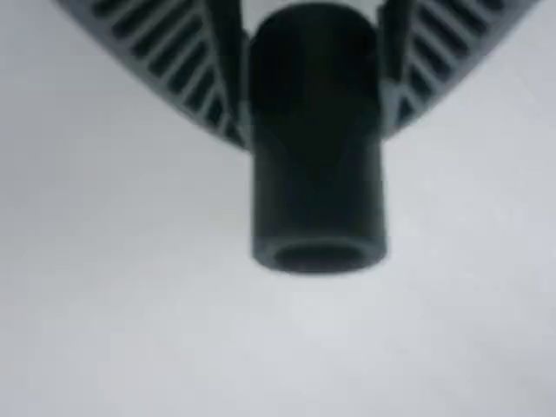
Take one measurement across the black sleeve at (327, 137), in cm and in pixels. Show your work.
Real size ≈ 2.8 cm
Opposite edges: (252, 139), (382, 136)
Apparent size = √((382 - 252)² + (139 - 136)²) = 130 px
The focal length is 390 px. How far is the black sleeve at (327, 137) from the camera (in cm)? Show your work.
Depth = focal length · real size / apparent size = 390 · 2.8 / 130 = 8.4 cm
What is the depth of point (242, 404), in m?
0.15
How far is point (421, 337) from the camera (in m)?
0.17
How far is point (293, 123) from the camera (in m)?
0.08
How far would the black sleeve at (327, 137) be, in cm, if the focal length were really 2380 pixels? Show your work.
Depth = focal length · real size / apparent size = 2380 · 2.8 / 130 = 51.3 cm
